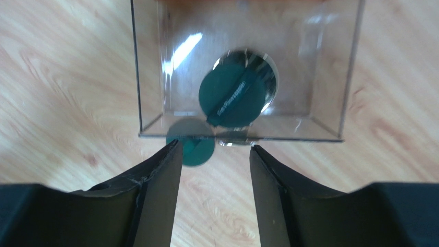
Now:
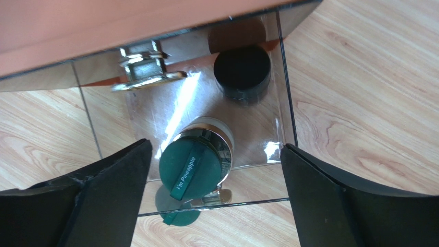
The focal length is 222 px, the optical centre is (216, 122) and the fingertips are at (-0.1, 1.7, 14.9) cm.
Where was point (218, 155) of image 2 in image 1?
[265, 86]
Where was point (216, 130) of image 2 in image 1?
[266, 60]
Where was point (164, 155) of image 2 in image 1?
[208, 77]
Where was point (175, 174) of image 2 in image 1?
[217, 99]
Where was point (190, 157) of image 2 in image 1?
[240, 81]
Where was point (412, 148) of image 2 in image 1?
[423, 126]
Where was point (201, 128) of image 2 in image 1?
[254, 55]
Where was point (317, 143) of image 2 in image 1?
[341, 104]
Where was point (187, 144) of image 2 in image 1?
[237, 68]
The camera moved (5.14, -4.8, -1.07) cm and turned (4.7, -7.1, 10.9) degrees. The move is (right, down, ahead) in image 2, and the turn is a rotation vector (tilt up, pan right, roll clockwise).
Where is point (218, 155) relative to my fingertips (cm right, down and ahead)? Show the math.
Same point in image 1: (265, 86)
Lens distortion: small
Corrected for the turn = (265, 86) rotated by (-4.7, 7.1, -10.9) degrees = (288, 92)
Shift in x = 288 − 218 = 70 px
Pixels from centre = 288 − 216 = 72 px
Depth = (focal length × move right − pixels from centre × move ahead) ÷ shift = (222 × 5.14 − 72 × (-1.07)) ÷ 70 = (1141.08 − (-77.04)) ÷ 70 = 1218.12 ÷ 70 = 17.4 cm
Right of the camera = (x − centre x) × depth ÷ focal length = (218 − 216) × 17.4 ÷ 222 = 0.2 cm
Down from the camera = (y − centre y) × depth ÷ focal length = (155 − 122) × 17.4 ÷ 222 = 2.6 cm
Offset = (right, down, depth) − fingertips = (0.2, 2.6, 17.4) − (-0.1, 1.7, 14.9) = (0.3, 0.9, 2.5) cm
Between the fingers? no
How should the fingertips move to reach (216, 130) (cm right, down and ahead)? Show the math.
Same point in image 1: (266, 60)
Lens distortion: small
Corrected for the turn = (266, 60) rotated by (-4.7, 7.1, -10.9) degrees = (283, 66)
Shift in x = 283 − 216 = 67 px
Pixels from centre = 283 − 216 = 67 px
Depth = (focal length × move right − pixels from centre × move ahead) ÷ shift = (222 × 5.14 − 67 × (-1.07)) ÷ 67 = (1141.08 − (-71.69)) ÷ 67 = 1212.77 ÷ 67 = 18.1 cm
Right of the camera = (x − centre x) × depth ÷ focal length = (216 − 216) × 18.1 ÷ 222 = 0.0 cm
Down from the camera = (y − centre y) × depth ÷ focal length = (130 − 122) × 18.1 ÷ 222 = 0.7 cm
Offset = (right, down, depth) − fingertips = (0.0, 0.7, 18.1) − (-0.1, 1.7, 14.9) = (0.1, -1.0, 3.2) cm
Between the fingers? no
